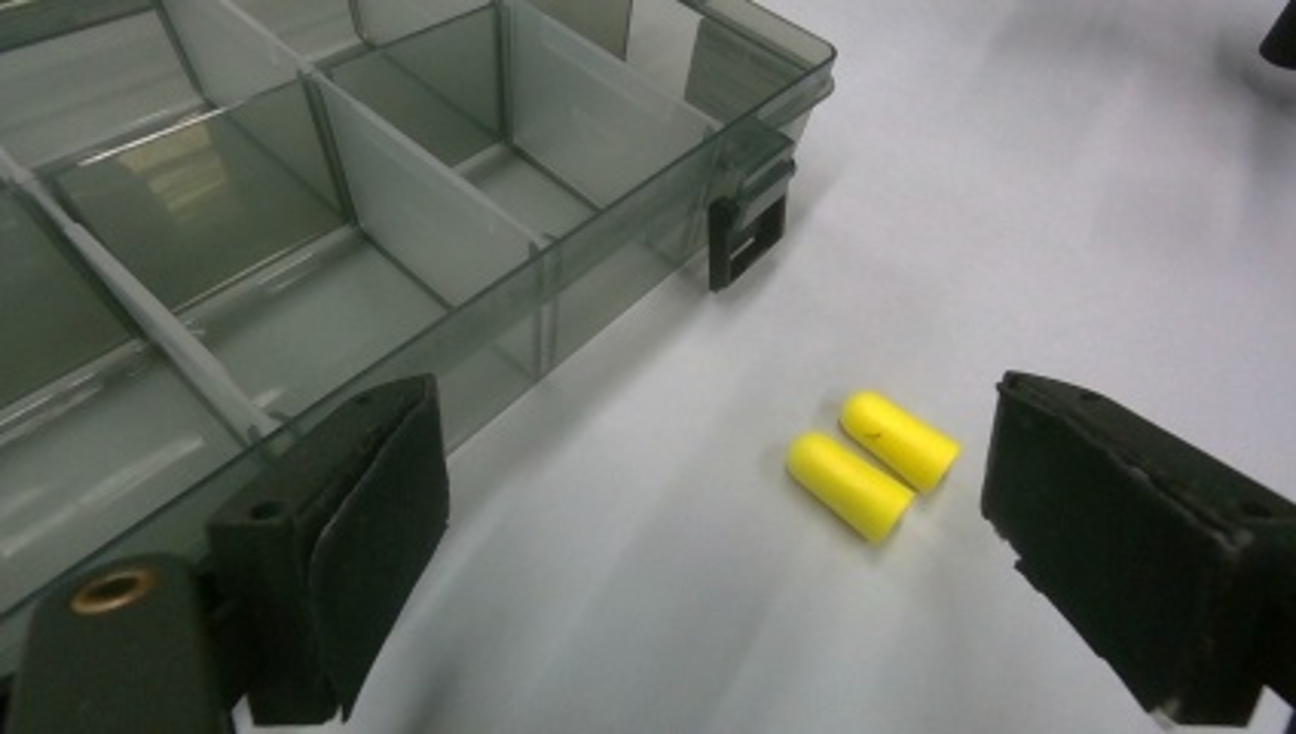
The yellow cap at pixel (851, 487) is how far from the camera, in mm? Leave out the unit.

128

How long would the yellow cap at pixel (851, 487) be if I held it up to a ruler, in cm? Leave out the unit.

2.3

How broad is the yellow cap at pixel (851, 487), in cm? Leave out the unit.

1.1

